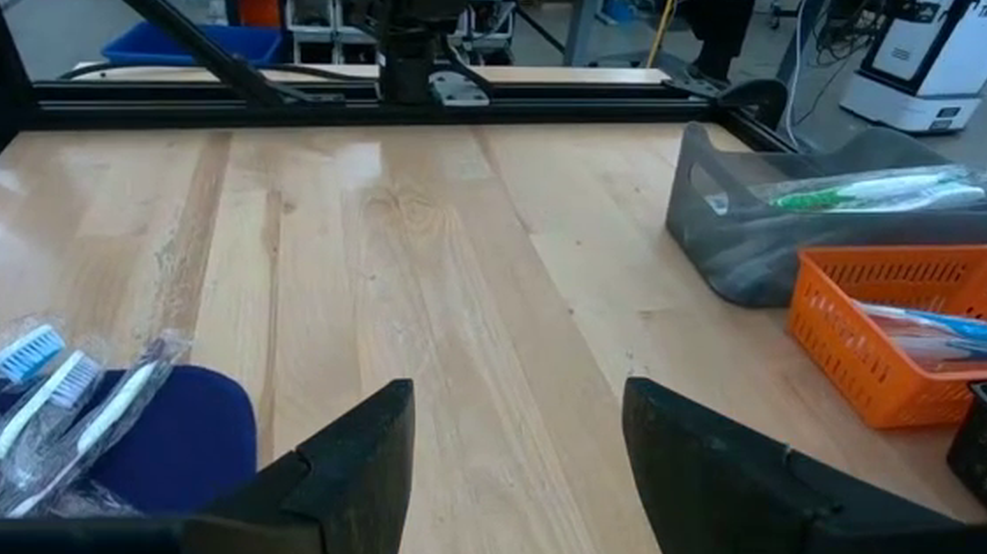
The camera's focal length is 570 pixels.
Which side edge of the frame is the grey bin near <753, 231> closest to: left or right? right
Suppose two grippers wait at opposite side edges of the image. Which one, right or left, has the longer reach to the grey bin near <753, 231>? left
